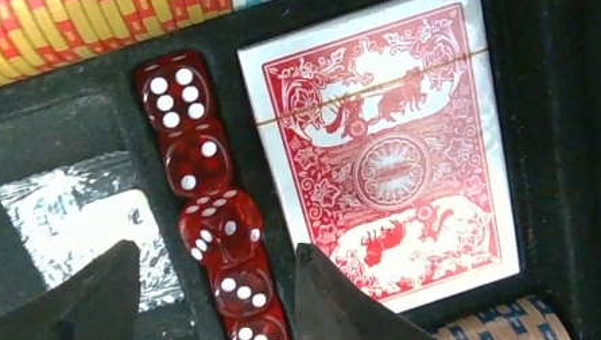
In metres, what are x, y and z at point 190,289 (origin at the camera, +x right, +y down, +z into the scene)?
(-0.033, 0.035, 0.171)

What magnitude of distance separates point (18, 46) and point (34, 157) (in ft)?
0.163

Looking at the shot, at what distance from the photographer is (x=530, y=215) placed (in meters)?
0.181

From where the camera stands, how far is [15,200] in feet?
0.531

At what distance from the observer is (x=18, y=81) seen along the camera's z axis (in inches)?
5.42

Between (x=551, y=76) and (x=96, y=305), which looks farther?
(x=551, y=76)

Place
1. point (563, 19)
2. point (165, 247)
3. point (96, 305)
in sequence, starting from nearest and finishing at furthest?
point (96, 305), point (563, 19), point (165, 247)

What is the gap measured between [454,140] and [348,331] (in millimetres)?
94

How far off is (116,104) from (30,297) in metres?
0.072

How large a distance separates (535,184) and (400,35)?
59 mm

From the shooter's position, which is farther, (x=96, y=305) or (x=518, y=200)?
(x=518, y=200)

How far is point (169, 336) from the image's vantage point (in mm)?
176

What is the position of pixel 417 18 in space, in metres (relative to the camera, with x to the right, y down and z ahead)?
(0.030, -0.039, 0.156)

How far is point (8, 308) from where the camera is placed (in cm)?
17.2

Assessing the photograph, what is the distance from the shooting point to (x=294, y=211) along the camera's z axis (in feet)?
0.541

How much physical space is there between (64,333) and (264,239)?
0.090 metres

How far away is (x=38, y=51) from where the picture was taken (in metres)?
0.123

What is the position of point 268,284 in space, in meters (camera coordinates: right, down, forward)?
(-0.010, 0.033, 0.171)

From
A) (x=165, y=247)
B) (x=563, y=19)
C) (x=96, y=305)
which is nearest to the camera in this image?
(x=96, y=305)

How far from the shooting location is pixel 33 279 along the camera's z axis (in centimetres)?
17.1

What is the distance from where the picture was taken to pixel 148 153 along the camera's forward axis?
0.155m

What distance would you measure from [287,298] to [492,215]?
0.065 m
